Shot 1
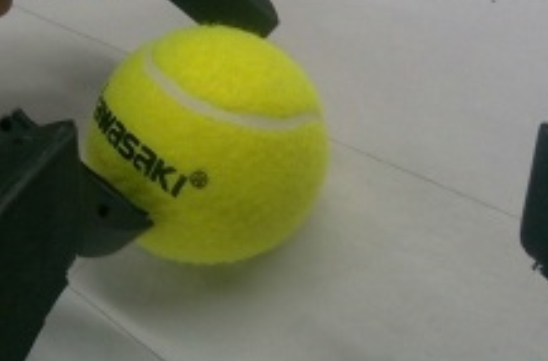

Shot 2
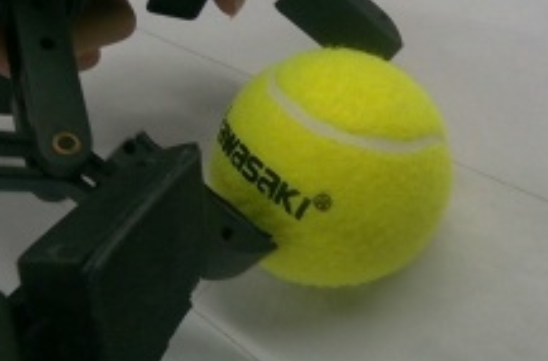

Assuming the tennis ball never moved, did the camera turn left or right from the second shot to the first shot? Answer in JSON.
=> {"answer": "right"}
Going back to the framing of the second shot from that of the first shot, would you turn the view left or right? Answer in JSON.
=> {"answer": "left"}
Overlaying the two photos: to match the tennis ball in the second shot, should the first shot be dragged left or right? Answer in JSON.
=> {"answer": "right"}
